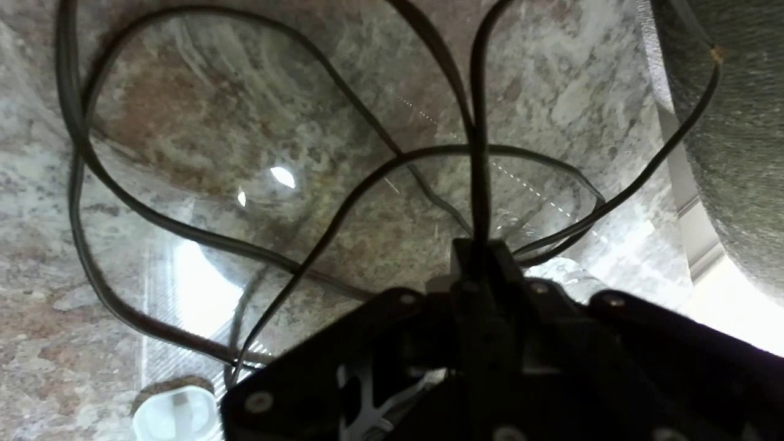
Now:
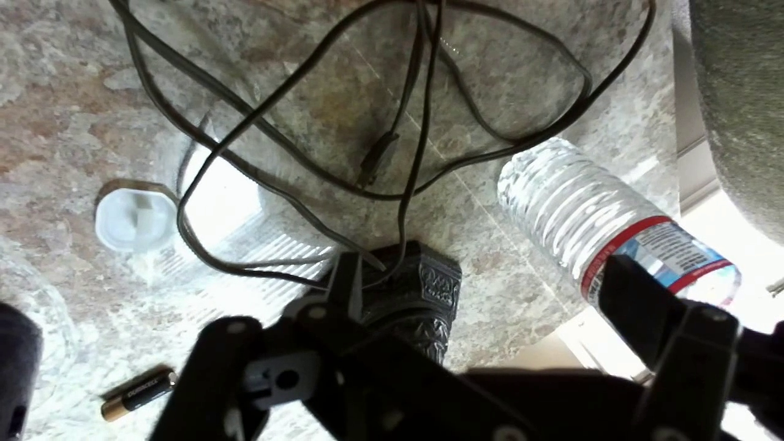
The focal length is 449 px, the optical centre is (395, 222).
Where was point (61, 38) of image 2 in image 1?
[1, 273]
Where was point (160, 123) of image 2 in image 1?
[122, 331]
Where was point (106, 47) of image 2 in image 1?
[54, 271]
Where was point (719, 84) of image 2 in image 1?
[719, 183]
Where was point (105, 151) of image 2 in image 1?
[60, 371]
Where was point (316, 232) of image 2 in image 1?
hidden
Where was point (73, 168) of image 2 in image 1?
[23, 395]
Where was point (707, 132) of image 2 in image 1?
[710, 218]
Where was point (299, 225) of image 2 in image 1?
hidden
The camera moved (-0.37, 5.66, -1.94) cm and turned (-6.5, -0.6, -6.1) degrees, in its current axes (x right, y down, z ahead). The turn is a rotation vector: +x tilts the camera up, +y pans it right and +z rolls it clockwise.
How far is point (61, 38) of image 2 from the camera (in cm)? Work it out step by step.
Same point in image 1: (1, 273)
Lens distortion: small
With the camera's turn undone = (1, 273) rotated by (6.5, 0.6, 6.1) degrees = (9, 180)
Parallax in y = 180 - 38 = 142 px
Pixels from centre = 180 - 222 = -42 px
Depth = (focal length * move down - pixels from centre * move ahead) / parallax = (449 * 5.66 - (-42) * (-1.94)) / 142 = (2541.34 - 81.48) / 142 = 2459.86 / 142 = 17.3 cm
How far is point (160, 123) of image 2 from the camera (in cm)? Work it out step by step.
Same point in image 1: (122, 331)
Lens distortion: small
With the camera's turn undone = (122, 331) rotated by (6.5, 0.6, 6.1) degrees = (126, 249)
Parallax in y = 249 - 123 = 126 px
Pixels from centre = 249 - 222 = 27 px
Depth = (focal length * move down - pixels from centre * move ahead) / parallax = (449 * 5.66 - 27 * (-1.94)) / 126 = (2541.34 - (-52.38)) / 126 = 2593.72 / 126 = 20.6 cm
